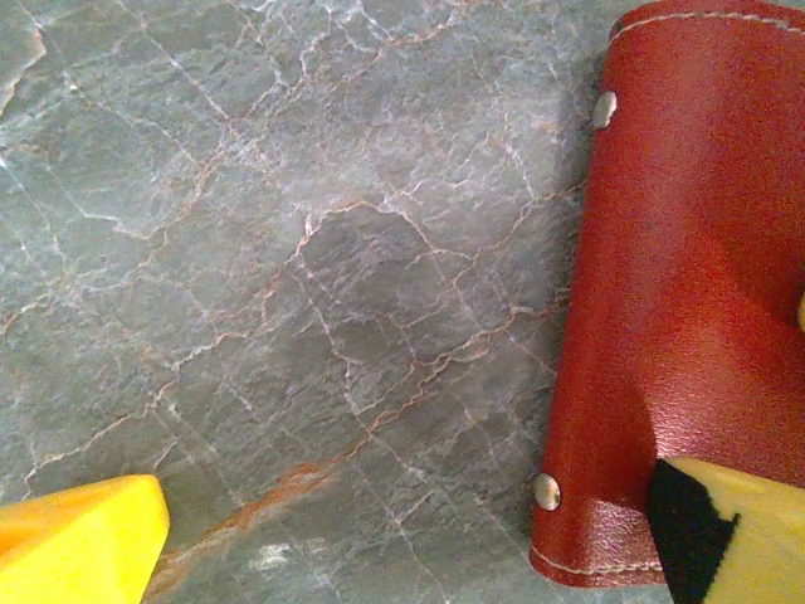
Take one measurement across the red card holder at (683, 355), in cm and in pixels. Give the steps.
True size ~ 4.0 cm
Opposite edges: (574, 280), (795, 312)
Size in pixels = sqrt((795 - 574)**2 + (312 - 280)**2) = 223 px
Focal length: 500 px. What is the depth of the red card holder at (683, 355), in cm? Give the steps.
Depth = focal length * true size / size in pixels = 500 * 4.0 / 223 = 9.0 cm
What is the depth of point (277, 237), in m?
0.095
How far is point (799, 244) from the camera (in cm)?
8.8
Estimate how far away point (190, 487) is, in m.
0.096
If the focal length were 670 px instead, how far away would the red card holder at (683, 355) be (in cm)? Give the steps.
Depth = focal length * true size / size in pixels = 670 * 4.0 / 223 = 12.0 cm
